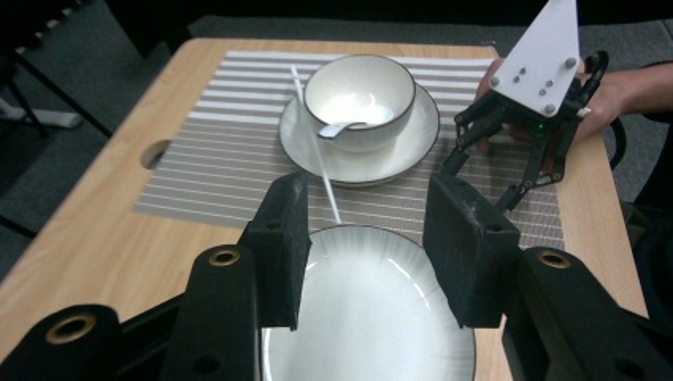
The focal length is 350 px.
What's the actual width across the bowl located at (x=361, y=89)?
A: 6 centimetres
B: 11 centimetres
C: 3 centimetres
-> B: 11 centimetres
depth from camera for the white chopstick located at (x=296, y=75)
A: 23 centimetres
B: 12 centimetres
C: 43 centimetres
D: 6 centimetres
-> C: 43 centimetres
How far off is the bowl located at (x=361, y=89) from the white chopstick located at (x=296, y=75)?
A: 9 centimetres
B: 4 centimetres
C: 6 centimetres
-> A: 9 centimetres
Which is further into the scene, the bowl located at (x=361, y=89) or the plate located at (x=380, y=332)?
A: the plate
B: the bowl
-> B: the bowl
